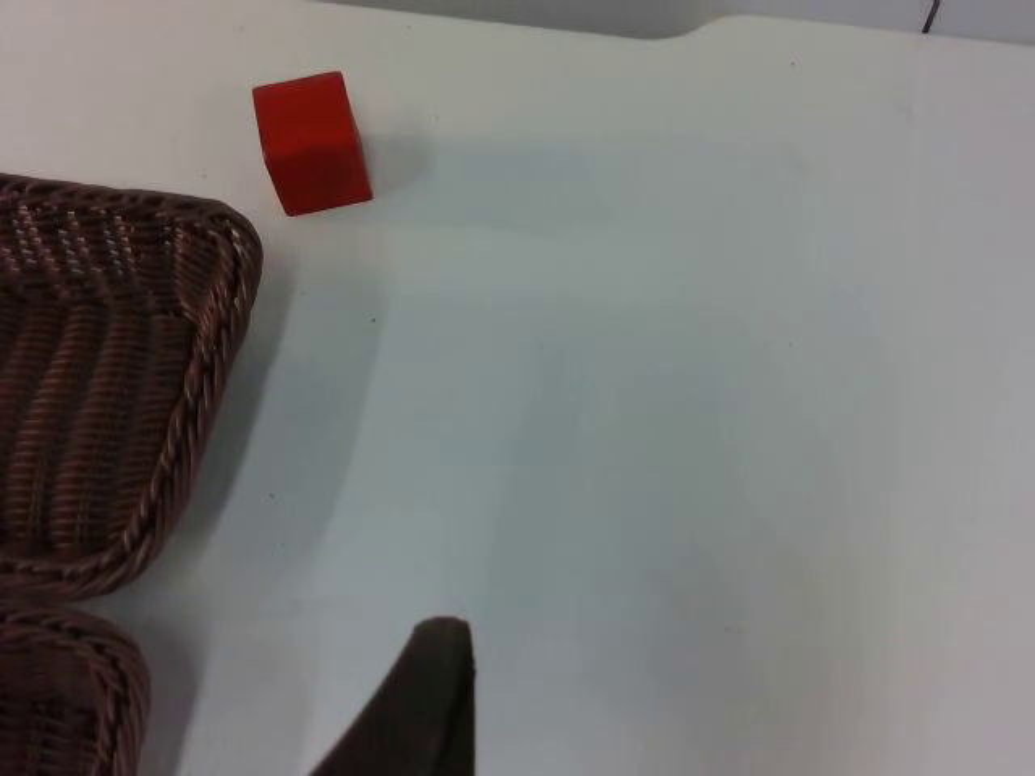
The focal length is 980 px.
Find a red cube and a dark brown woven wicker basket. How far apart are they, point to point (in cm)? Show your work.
Red cube: at (308, 125), depth ≈ 51.2 cm
Dark brown woven wicker basket: at (126, 286), depth ≈ 50.1 cm
Offset across the image ≈ 12.3 cm
Depth offset = 51.2 - 50.1 = 1.1 cm
Total distance = sqrt(offset across the image^2 + depth offset^2) = sqrt(12.3^2 + 1.1^2) = 12.3 cm
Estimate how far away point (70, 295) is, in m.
0.511
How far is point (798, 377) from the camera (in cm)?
49.1
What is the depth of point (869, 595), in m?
0.441
